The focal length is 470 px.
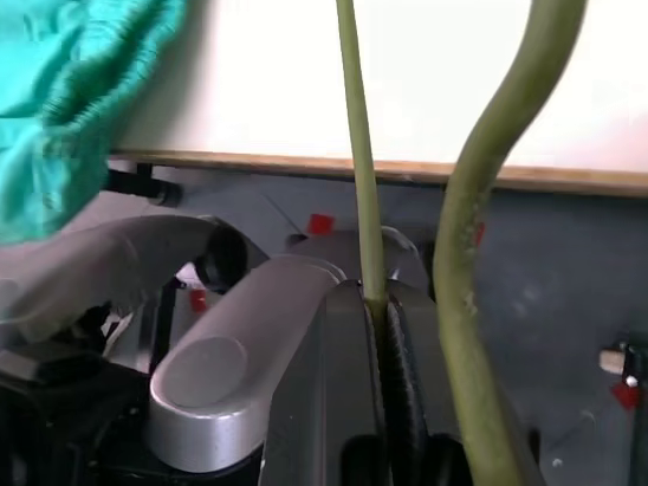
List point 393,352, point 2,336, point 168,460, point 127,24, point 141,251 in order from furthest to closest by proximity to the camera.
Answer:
point 141,251 → point 2,336 → point 168,460 → point 127,24 → point 393,352

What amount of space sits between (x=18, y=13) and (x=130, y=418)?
198 millimetres

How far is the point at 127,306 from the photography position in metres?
0.45

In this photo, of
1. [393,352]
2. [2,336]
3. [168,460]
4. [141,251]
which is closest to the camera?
[393,352]

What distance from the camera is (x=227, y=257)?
602mm

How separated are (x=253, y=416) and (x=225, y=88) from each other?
15.8cm

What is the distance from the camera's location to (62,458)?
0.754 ft

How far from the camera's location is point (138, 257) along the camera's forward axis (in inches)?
18.20

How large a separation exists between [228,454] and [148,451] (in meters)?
0.05

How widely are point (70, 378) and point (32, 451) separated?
38mm

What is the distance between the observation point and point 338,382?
0.06m

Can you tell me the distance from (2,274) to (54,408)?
0.19 m

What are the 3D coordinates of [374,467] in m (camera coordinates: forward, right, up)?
(0.057, 0.006, -0.028)

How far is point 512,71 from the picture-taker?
0.05 meters

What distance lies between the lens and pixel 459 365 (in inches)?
2.27

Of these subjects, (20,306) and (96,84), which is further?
(20,306)

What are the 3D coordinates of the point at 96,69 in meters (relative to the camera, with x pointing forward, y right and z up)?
(0.170, -0.084, 0.064)

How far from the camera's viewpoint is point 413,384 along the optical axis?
0.07m

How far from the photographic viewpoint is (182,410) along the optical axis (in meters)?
0.23

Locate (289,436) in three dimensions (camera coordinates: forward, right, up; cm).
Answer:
(6.0, -0.4, -2.5)

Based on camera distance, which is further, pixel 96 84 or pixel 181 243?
pixel 181 243

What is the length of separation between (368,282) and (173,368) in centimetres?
19.4

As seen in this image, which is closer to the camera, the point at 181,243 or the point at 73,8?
the point at 73,8
